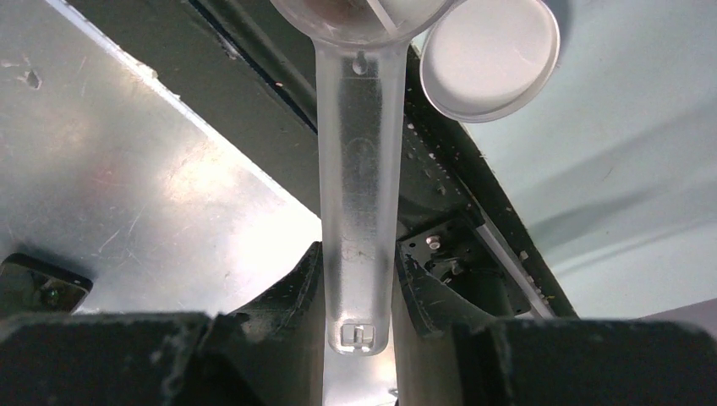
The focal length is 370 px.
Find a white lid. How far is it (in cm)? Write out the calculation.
Pixel: (495, 60)
Edge pixels: (421, 61), (556, 61)
Apparent size = 556 − 421 = 135 px
Physical size ≈ 8.6 cm
Depth = focal length × physical size ÷ apparent size = 370 × 8.6 ÷ 135 = 23.6 cm
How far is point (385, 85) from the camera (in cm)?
9.5
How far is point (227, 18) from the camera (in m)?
0.218
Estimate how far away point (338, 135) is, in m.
0.101
